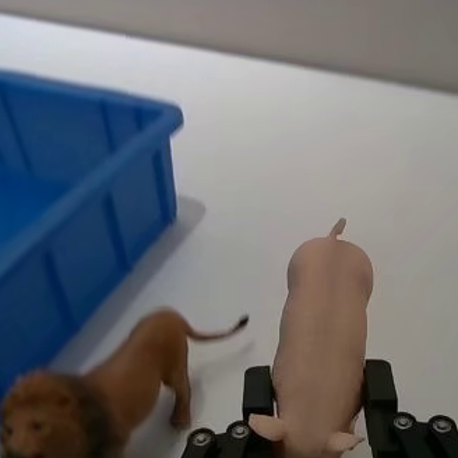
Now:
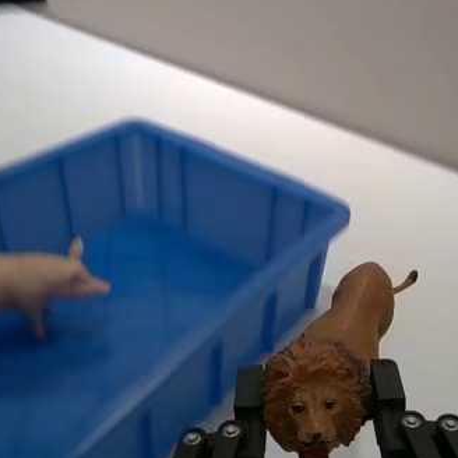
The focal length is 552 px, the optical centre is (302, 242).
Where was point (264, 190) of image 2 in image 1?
[92, 108]
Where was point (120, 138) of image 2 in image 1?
out of view
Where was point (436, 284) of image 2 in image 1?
[300, 175]
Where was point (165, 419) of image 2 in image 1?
[4, 345]
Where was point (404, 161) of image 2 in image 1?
[262, 69]
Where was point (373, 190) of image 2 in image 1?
[232, 102]
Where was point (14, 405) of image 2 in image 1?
out of view
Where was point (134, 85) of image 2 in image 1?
out of view
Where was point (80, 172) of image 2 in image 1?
out of view
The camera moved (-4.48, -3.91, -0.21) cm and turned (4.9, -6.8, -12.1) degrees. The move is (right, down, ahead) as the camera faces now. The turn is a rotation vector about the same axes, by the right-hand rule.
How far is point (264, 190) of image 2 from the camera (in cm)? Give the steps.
Same point in image 1: (92, 108)
Lens distortion: small
Without the rotation = (92, 108) rotated by (-4.9, 6.8, 12.1) degrees = (193, 128)
Parallax in x = 193 − 264 = -71 px
Pixels from centre = 193 − 302 = -109 px
Depth = (focal length × move right − pixels from centre × move ahead) ÷ parallax = (552 × (-4.48) − (-109) × (-0.21)) ÷ (-71) = (-2472.96 − 22.89) ÷ (-71) = -2495.85 ÷ (-71) = 35.2 cm
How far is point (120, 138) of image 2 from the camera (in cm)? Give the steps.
Same point in image 1: out of view, so can't triangulate
Estimated depth ≈ 37.5 cm
